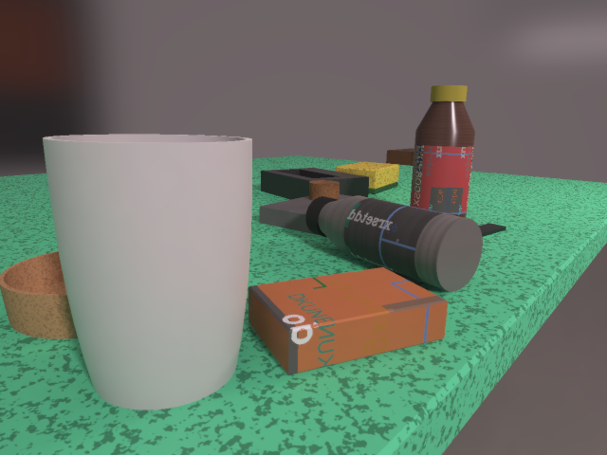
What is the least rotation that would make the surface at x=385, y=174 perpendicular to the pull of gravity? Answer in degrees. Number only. 90
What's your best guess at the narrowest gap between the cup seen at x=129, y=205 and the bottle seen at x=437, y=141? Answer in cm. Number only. 25.0
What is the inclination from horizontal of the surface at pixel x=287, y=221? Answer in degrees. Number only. 90
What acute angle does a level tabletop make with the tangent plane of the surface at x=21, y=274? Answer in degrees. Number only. 86
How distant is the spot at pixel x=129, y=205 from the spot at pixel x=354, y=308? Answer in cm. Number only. 9.9
